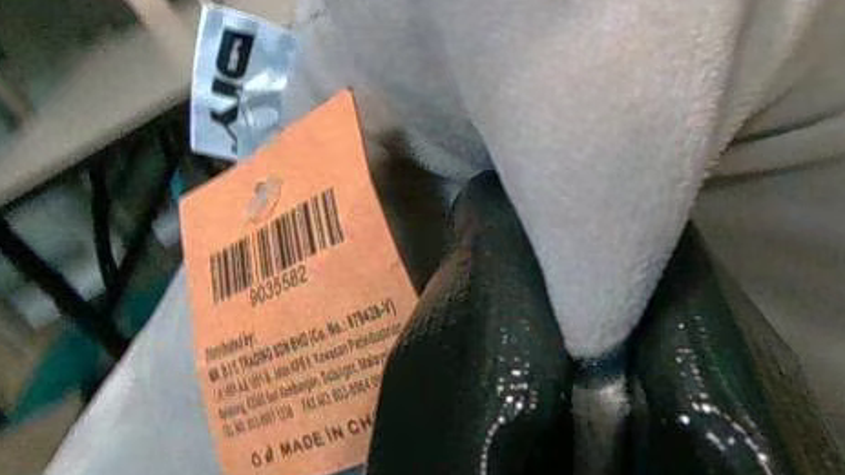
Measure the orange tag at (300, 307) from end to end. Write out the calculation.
True span ≈ 5.0 cm
Edges: (261, 150), (341, 471)
Apparent span = √((341 - 261)² + (471 - 150)²) = 331 px
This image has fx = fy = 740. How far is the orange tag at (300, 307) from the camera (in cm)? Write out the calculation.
Depth = focal length · true span / apparent span = 740 · 5.0 / 331 = 11.2 cm
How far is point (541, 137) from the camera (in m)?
0.07
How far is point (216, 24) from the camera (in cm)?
12.8
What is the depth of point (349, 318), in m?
0.10
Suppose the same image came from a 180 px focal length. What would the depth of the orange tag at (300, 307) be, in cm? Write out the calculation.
Depth = focal length · true span / apparent span = 180 · 5.0 / 331 = 2.7 cm
